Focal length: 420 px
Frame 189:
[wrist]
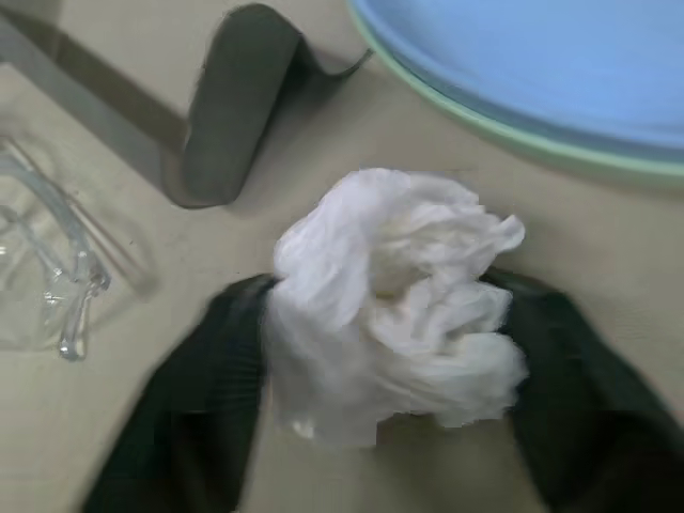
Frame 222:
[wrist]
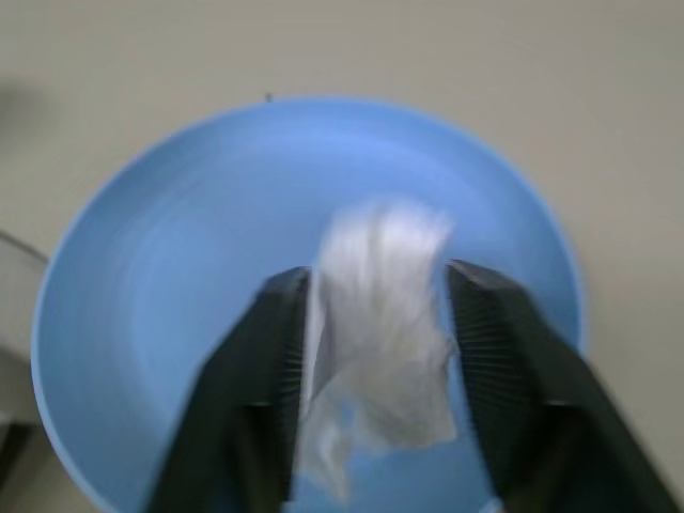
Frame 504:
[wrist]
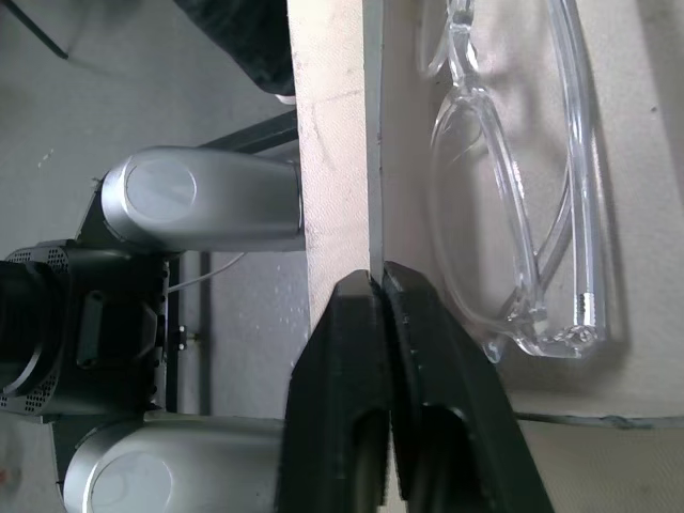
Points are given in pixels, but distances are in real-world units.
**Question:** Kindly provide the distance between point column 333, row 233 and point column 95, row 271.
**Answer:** Between point column 333, row 233 and point column 95, row 271, the distance is 23.5 cm.

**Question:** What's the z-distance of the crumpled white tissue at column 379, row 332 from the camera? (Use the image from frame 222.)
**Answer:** The estimated depth of the crumpled white tissue at column 379, row 332 from the camera is 10.2 cm.

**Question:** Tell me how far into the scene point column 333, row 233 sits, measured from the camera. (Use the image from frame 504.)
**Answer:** Point column 333, row 233 is at a depth of 14.1 cm.

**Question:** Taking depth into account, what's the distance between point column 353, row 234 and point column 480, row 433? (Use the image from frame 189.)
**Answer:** Going straight from point column 353, row 234 to point column 480, row 433 covers 5.0 cm.

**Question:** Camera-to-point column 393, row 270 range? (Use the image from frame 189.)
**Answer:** The camera sees point column 393, row 270 at a depth of 8.4 cm.

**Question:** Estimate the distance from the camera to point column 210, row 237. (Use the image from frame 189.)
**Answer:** The camera depth at point column 210, row 237 is 13.6 cm.

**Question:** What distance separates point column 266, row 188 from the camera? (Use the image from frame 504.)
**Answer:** The image puts point column 266, row 188 at a depth of 37.0 cm.

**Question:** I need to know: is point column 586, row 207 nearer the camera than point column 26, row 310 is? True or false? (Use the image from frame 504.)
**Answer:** True.

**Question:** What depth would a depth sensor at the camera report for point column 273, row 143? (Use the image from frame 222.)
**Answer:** The z-distance from the camera to point column 273, row 143 is 20.8 cm.

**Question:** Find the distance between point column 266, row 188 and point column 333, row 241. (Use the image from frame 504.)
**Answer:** In the real scene, point column 266, row 188 and point column 333, row 241 are separated by 24.3 cm, point to point.

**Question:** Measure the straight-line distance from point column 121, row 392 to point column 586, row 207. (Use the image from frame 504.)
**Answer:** Going straight from point column 121, row 392 to point column 586, row 207 covers 31.5 cm.

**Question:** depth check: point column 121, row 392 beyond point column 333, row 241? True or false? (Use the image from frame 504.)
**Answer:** True.

